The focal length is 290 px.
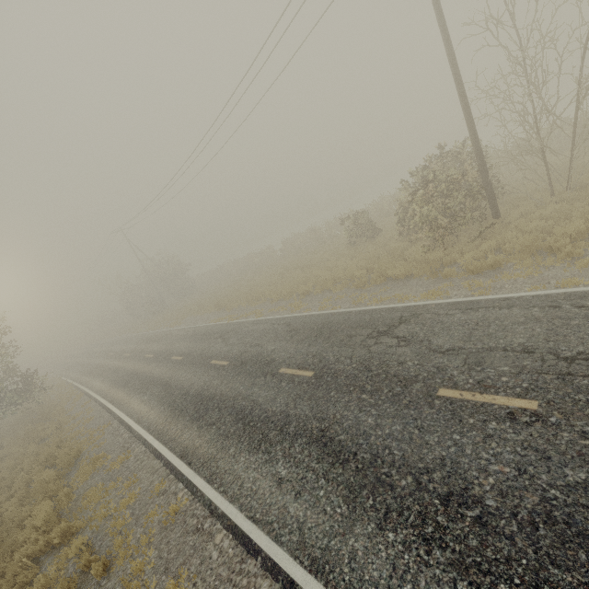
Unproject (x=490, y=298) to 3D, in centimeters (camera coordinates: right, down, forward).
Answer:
(510, 11, 765)

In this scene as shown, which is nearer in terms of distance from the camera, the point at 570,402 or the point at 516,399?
the point at 570,402

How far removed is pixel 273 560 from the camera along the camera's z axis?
4527 mm

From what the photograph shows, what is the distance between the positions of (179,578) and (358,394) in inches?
183

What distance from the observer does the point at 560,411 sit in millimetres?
4277

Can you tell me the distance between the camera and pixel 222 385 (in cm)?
1051

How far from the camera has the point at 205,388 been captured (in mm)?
10922

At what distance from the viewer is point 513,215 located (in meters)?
11.3

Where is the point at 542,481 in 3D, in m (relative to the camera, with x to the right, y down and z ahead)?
(3.10, 2.34, 3.68)

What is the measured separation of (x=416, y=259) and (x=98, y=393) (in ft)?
65.0

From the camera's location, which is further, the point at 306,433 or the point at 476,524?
the point at 306,433

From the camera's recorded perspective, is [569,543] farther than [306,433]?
No

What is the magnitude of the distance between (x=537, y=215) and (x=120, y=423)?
17945 mm

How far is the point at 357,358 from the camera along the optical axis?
7.94m

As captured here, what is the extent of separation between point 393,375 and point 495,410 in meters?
2.16

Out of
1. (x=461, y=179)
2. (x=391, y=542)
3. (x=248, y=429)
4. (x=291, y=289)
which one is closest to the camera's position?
(x=391, y=542)

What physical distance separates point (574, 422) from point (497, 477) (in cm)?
134

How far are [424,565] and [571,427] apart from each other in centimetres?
269

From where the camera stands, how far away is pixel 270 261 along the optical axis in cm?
3180

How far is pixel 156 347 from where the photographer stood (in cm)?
2117

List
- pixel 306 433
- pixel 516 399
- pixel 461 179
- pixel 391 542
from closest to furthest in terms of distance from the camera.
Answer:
pixel 391 542 < pixel 516 399 < pixel 306 433 < pixel 461 179

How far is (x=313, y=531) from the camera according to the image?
4.57 metres
